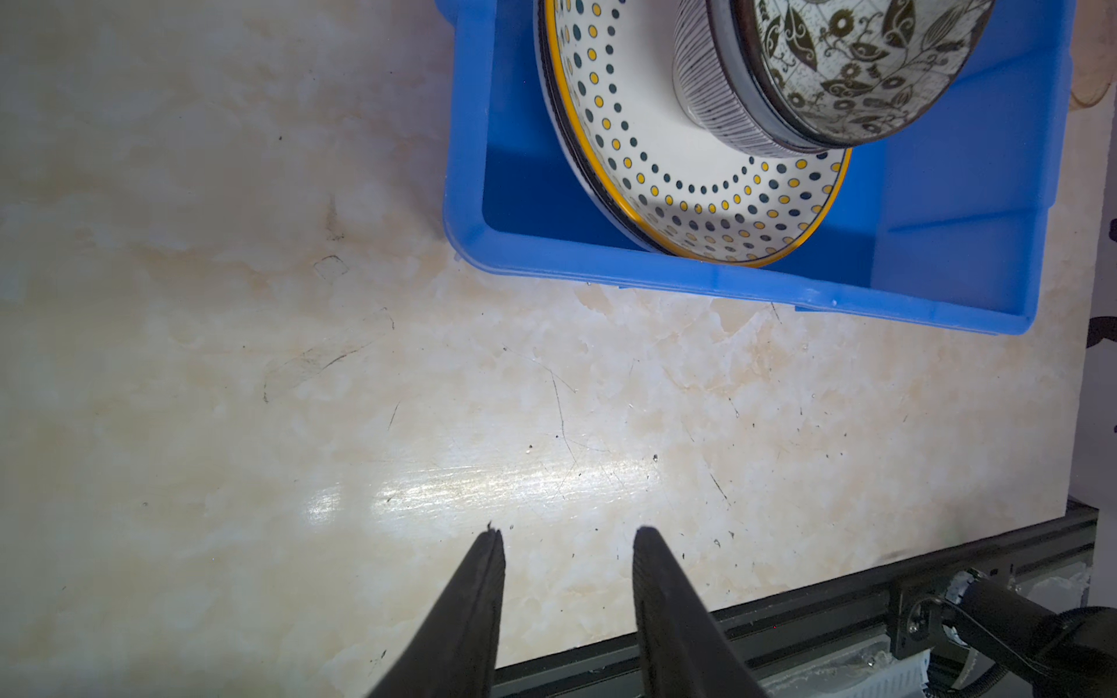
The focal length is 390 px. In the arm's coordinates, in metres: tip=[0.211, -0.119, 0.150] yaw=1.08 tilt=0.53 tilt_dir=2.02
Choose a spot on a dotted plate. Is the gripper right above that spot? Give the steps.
Dotted plate: pixel (707, 202)
Spot straight below the gripper: (477, 416)
Error right in the image ≈ 0.129 m
Error up in the image ≈ 0.118 m
Image right, in the arm's axes = (cos(yaw), sin(yaw)) = (cos(1.08), sin(1.08)) = (0.471, 0.882)
Image up, in the arm's axes = (-sin(yaw), cos(yaw)) = (-0.882, 0.471)
Move = error right × image right + error up × image up = 0.129 × (0.471, 0.882) + 0.118 × (-0.882, 0.471) = (-0.043, 0.169) m
Goal = tip + move = (0.211, -0.119) + (-0.043, 0.169) = (0.168, 0.050) m
Distance to move = √((-0.043)² + 0.169²) = 0.174 m
Lined up (within 0.02 m)? 0.174 ≥ 0.02, so no
